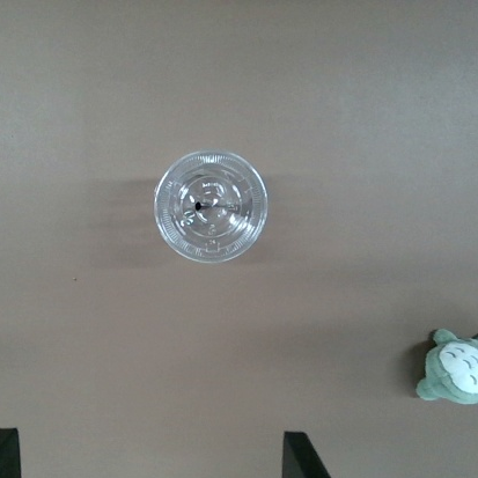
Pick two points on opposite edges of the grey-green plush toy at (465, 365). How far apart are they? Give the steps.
Actual span: about 7.6 cm
Edges: (461, 402), (469, 339)
Apparent span = sqrt((469 - 461)^2 + (402 - 339)^2) = 64 px
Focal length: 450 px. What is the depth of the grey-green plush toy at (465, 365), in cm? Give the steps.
Distance from the camera = focal length * actual span / apparent span = 450 * 7.6 / 64 = 53.4 cm
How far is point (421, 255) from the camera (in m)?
0.549
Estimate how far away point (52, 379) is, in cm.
57.5
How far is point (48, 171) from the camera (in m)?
0.516
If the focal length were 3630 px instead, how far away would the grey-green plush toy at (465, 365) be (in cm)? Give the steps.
Distance from the camera = focal length * actual span / apparent span = 3630 * 7.6 / 64 = 431.1 cm
